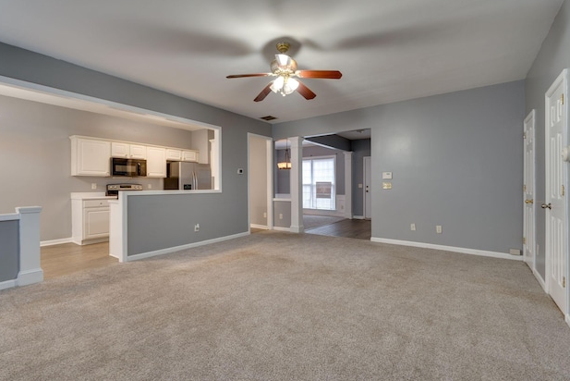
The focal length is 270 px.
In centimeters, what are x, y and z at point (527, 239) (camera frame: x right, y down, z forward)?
(329, 67, 373)

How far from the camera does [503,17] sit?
2.51 metres

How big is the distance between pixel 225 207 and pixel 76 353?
3.83 meters

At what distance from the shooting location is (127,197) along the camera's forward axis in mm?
4010

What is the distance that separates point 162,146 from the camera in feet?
22.0

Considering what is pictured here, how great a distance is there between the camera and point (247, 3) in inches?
90.3

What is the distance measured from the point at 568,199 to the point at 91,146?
704 cm

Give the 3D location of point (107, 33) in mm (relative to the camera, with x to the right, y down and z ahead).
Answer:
(-1794, -1582, 2744)

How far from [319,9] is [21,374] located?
332cm

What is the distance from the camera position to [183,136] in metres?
7.35

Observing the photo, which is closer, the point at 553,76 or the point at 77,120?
the point at 553,76

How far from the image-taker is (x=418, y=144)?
4851 millimetres

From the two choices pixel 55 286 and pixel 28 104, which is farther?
pixel 28 104

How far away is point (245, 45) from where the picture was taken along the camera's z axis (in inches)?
117

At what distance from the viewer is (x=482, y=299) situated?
8.62 ft

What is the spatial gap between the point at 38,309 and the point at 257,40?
10.8 ft

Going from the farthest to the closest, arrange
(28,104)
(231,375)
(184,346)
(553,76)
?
(28,104) > (553,76) > (184,346) > (231,375)

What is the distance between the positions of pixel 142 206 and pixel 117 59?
205 centimetres

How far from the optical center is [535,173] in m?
3.22

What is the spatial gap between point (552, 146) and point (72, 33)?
4825 mm

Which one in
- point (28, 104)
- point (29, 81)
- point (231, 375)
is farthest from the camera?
point (28, 104)

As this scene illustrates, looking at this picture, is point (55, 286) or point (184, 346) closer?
point (184, 346)

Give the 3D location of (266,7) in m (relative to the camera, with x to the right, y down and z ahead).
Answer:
(-0.16, -1.57, 2.36)
